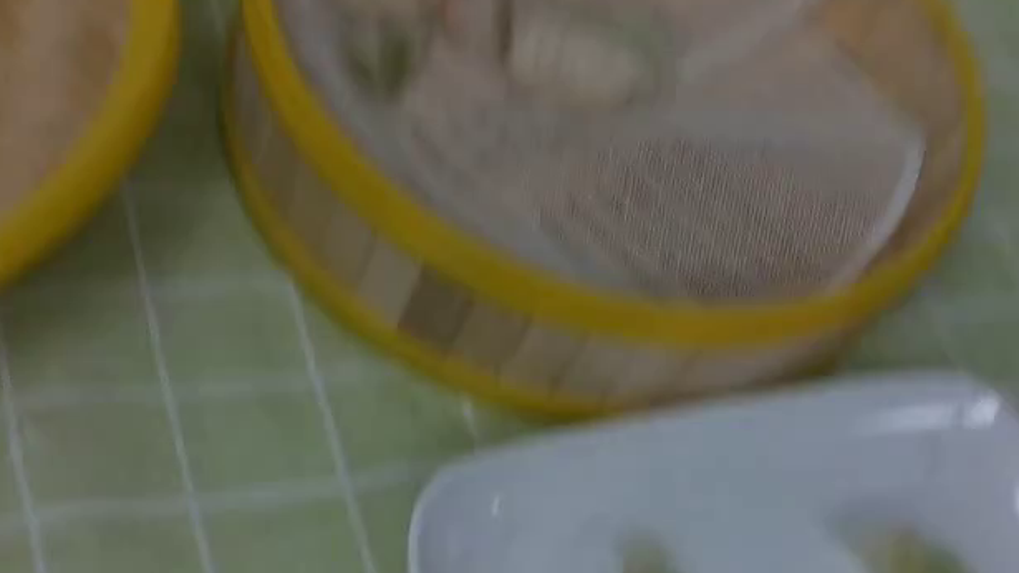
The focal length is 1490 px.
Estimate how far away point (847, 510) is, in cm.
49.2
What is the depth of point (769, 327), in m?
0.449
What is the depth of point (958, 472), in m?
0.507
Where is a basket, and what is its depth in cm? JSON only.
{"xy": [559, 346], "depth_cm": 45.0}
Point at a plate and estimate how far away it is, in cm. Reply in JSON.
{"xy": [749, 484], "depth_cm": 48.7}
